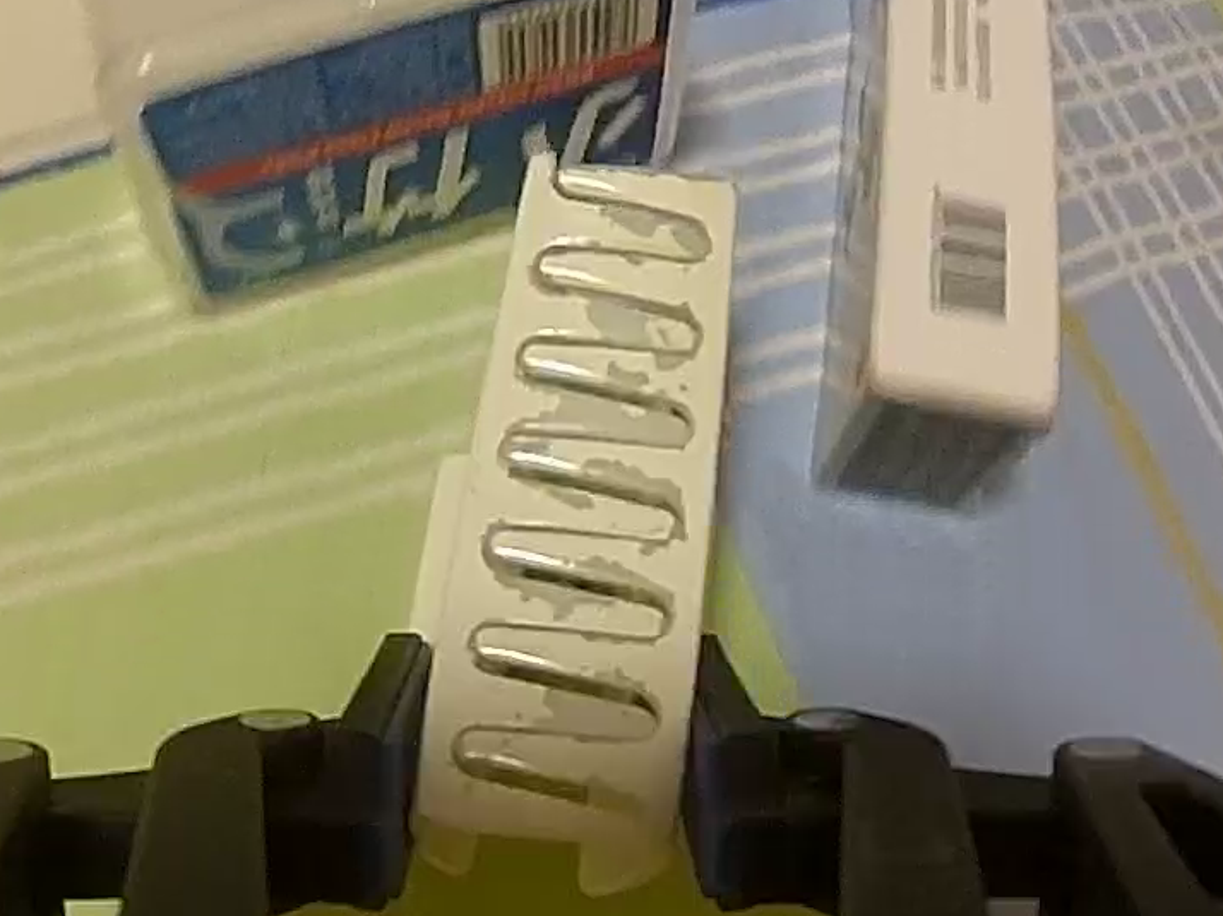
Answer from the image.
Question: distance camera the white box at pixel (941, 343)
(in centimetres)
Answer: ~16.0 centimetres

Question: The blue label at pixel (370, 142) length? (in centimetres)
Answer: ~7.4 centimetres

Question: What distance separates the blue label at pixel (370, 142) from the white box at pixel (941, 343)? (in centimetres)
Answer: ~8.2 centimetres

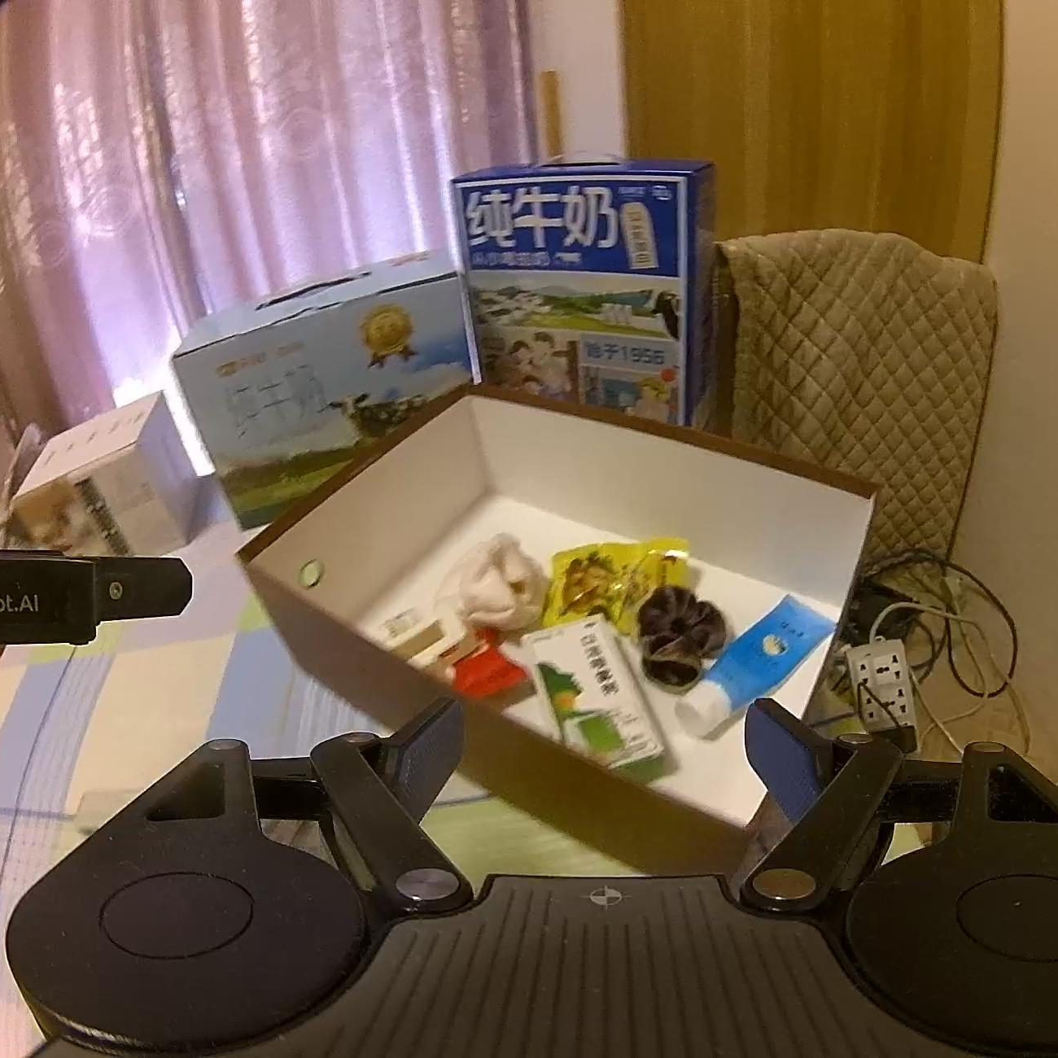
Question: distance camera the blue tube at pixel (780, 640)
(in centimetres)
Answer: ~41.5 centimetres

Question: What distance separates the yellow snack packet at pixel (595, 578) from the blue tube at pixel (780, 640)? (in centimetres)
Answer: ~14.2 centimetres

